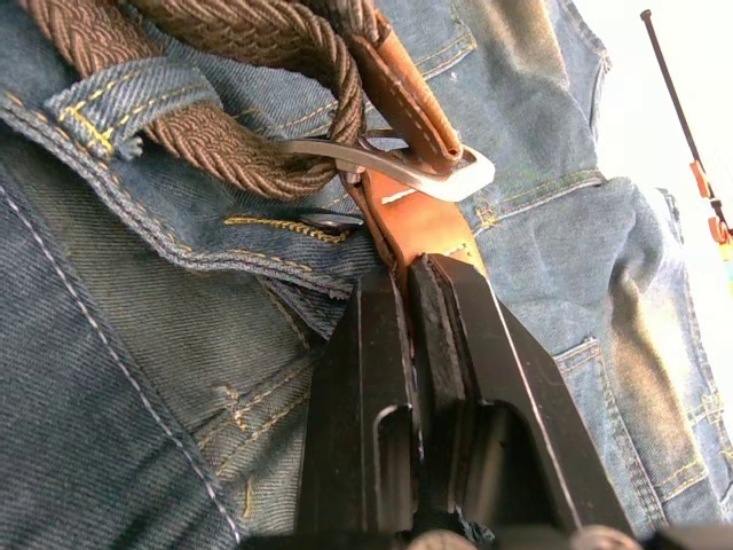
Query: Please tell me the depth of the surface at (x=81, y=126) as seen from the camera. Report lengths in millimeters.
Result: approximately 77mm
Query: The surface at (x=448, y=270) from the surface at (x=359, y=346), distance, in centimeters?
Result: approximately 2.8cm
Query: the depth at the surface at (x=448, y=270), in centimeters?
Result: approximately 8.6cm
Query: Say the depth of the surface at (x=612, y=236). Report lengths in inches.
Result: approximately 10.5in
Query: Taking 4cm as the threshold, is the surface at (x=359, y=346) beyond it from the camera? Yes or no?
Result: yes
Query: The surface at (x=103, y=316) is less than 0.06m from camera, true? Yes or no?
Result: no
